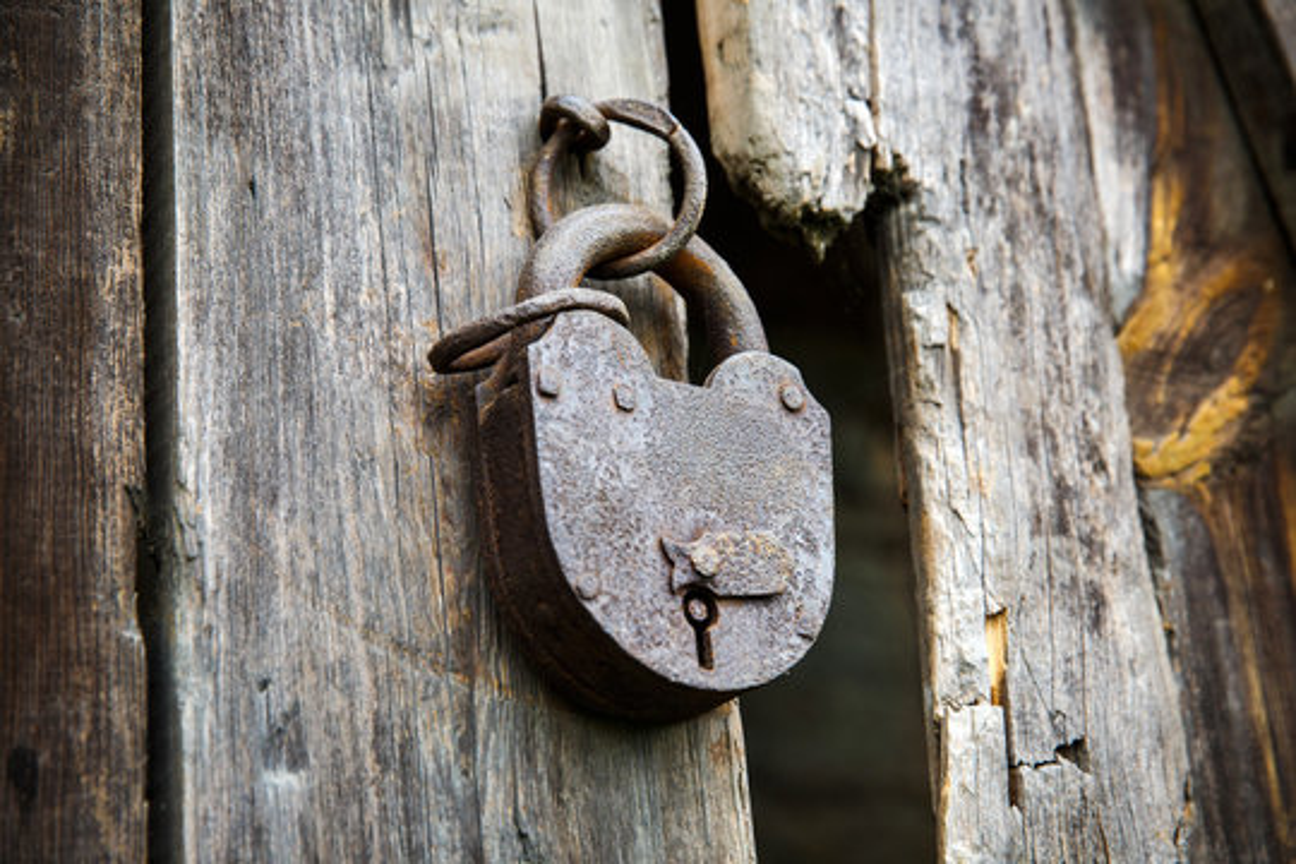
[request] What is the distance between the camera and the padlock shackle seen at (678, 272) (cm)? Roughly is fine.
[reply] Around 54 cm.
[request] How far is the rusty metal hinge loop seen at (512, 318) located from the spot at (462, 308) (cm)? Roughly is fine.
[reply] Around 4 cm.
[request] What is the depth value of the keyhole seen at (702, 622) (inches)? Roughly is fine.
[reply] Around 19 in.
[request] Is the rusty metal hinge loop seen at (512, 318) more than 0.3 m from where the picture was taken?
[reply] Yep.
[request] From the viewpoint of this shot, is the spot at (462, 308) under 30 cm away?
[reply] Nope.
